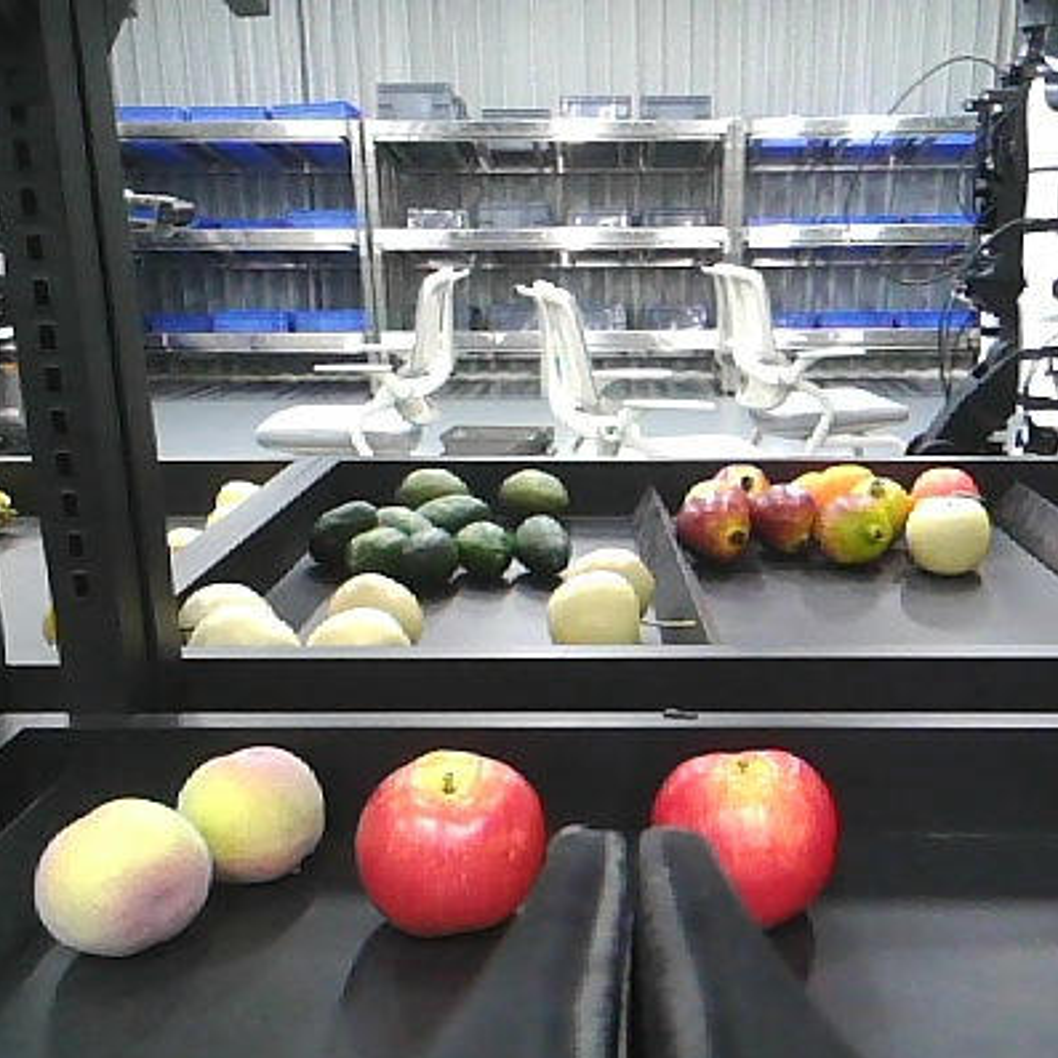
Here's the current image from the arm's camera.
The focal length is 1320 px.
How far is the bright red apple at (715, 521) from me, looking through this camera, in feet? -> roughly 4.4 feet
